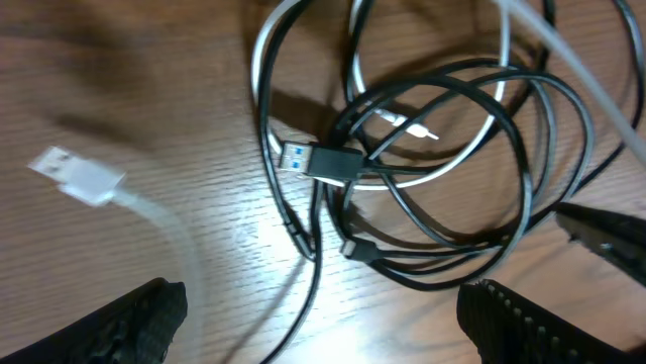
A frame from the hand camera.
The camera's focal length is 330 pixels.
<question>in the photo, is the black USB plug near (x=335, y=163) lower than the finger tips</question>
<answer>no</answer>
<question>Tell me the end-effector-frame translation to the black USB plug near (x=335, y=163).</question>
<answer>right by 1cm, up by 2cm, forward by 6cm</answer>
